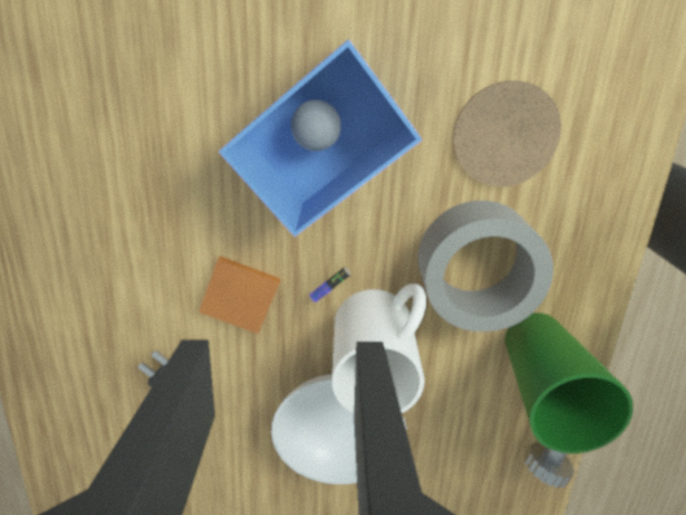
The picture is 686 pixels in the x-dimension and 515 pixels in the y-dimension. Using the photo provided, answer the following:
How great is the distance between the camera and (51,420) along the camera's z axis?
0.551 meters

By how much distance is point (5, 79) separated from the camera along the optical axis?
0.402 meters

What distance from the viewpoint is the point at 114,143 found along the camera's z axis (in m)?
0.424

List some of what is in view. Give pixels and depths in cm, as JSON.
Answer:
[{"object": "cup", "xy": [573, 402], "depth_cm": 45.3}, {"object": "tile", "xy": [239, 295], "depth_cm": 47.4}, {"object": "battery", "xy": [330, 284], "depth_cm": 46.7}, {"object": "ball", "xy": [315, 125], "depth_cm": 37.4}, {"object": "mug", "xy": [380, 324], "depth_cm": 42.4}, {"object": "coaster", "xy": [507, 132], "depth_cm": 41.4}]

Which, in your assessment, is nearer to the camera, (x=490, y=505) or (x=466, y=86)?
(x=466, y=86)

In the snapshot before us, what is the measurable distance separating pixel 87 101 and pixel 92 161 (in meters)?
0.051

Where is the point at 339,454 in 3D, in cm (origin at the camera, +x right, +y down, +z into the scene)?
(-0.4, 21.3, 54.6)

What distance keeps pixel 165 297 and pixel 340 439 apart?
242 millimetres

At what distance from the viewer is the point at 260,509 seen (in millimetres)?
605

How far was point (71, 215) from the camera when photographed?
0.451 metres

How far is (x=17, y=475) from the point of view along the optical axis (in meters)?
1.459

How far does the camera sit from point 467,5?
1.239 ft

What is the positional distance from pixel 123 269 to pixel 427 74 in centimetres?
32.8

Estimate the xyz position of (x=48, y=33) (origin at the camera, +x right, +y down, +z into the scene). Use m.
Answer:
(-0.234, -0.178, 0.387)

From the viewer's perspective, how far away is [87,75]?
0.401 m

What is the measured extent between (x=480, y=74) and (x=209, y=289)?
0.306 m

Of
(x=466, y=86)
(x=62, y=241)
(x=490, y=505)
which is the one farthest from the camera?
(x=490, y=505)
